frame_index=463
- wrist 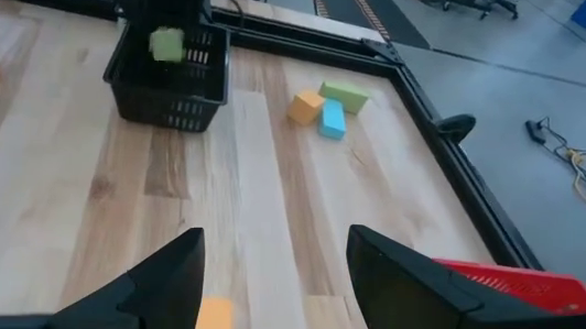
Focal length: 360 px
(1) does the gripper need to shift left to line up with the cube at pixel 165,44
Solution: yes
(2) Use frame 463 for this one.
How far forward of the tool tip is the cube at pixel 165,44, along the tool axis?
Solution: ~0.325 m
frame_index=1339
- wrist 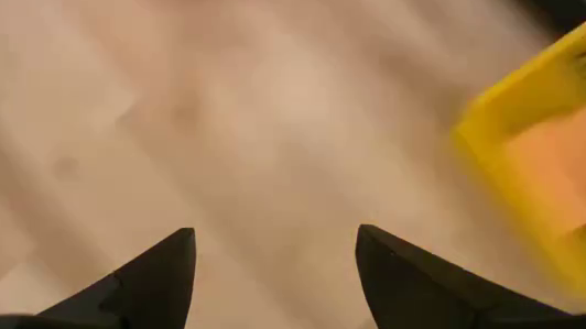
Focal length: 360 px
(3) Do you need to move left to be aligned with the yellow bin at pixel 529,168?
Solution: no
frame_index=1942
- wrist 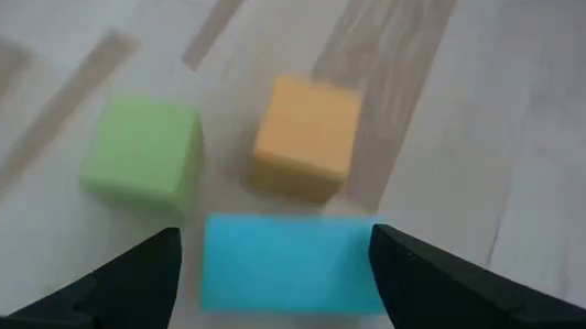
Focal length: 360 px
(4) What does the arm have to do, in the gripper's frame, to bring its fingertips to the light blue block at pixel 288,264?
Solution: right: 0.003 m, down: 0.004 m, back: 0.005 m
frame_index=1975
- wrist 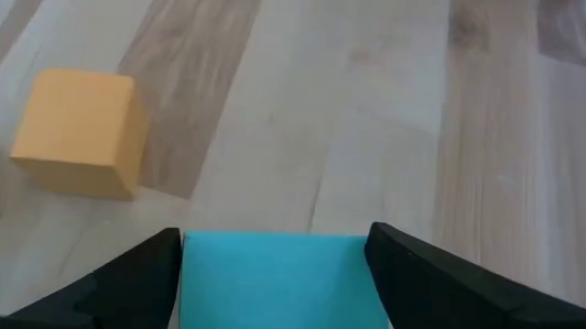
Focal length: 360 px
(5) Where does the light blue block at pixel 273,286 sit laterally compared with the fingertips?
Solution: left: 0.002 m
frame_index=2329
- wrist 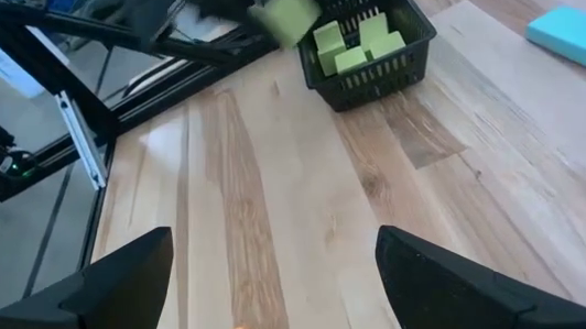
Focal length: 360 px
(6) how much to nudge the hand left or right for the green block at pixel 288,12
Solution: right: 0.024 m
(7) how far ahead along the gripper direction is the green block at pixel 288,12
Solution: ~0.209 m
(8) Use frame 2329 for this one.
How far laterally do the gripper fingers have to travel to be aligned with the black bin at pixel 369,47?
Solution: right: 0.114 m
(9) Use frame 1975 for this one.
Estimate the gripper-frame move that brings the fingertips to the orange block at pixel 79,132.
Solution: left: 0.054 m, up: 0.035 m, back: 0.003 m
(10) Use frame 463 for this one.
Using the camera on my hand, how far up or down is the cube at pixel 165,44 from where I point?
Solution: up: 0.061 m
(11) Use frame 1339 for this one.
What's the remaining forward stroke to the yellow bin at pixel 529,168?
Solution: ~0.093 m
